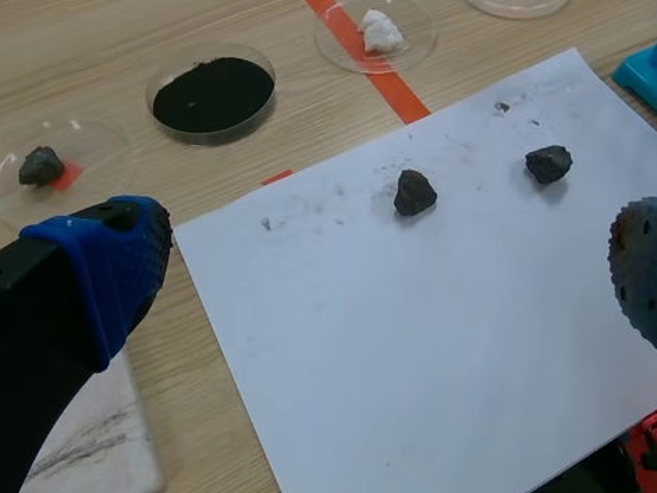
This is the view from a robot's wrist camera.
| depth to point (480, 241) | 31.3 cm |
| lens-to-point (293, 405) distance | 27.3 cm |
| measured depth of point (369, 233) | 32.0 cm |
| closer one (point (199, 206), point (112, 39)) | Point (199, 206) |
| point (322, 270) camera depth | 30.9 cm |
